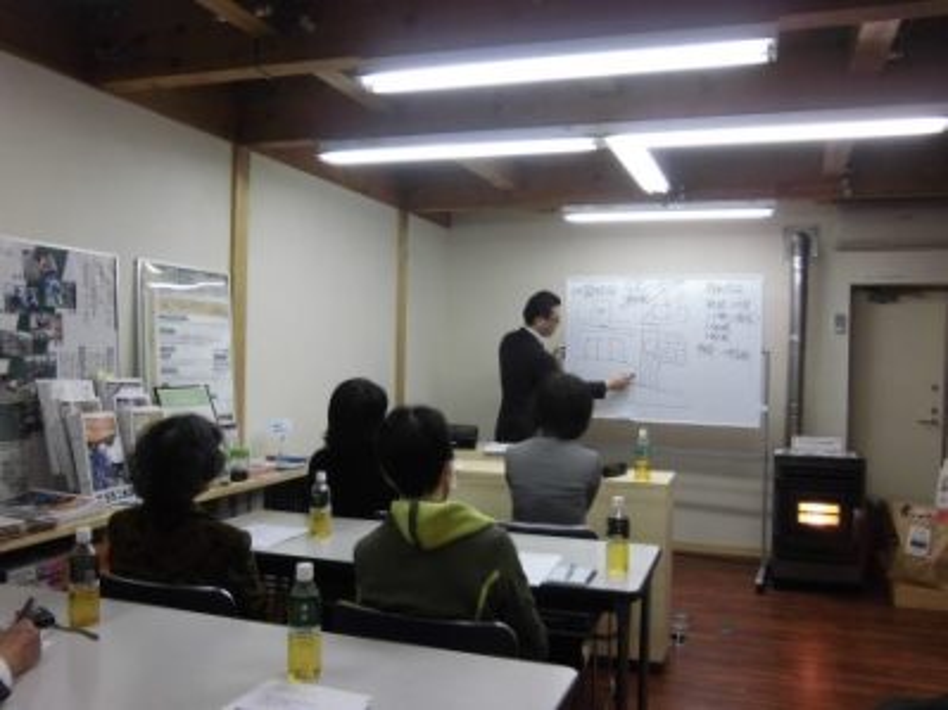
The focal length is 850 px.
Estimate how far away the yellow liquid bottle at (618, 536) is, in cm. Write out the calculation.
Edge pixels: (618, 495), (617, 577)
Actual size ≈ 25.4 cm
Size in pixels = sqrt((618 - 617)^2 + (577 - 495)^2) = 82 px
Distance from the camera = focal length * actual size / size in pixels = 850 * 25.4 / 82 = 263.3 cm
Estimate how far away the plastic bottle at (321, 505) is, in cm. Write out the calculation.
Edge pixels: (320, 470), (320, 539)
Actual size ≈ 23.3 cm
Size in pixels = 539 - 470 = 69 px
Distance from the camera = focal length * actual size / size in pixels = 850 * 23.3 / 69 = 287.0 cm
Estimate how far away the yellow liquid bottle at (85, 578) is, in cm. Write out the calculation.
Edge pixels: (83, 527), (83, 628)
Actual size ≈ 22.9 cm
Size in pixels = 628 - 527 = 101 px
Distance from the camera = focal length * actual size / size in pixels = 850 * 22.9 / 101 = 192.7 cm
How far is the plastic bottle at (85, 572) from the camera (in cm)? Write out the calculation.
Edge pixels: (83, 526), (83, 628)
Actual size ≈ 23.1 cm
Size in pixels = 628 - 526 = 102 px
Distance from the camera = focal length * actual size / size in pixels = 850 * 23.1 / 102 = 192.5 cm
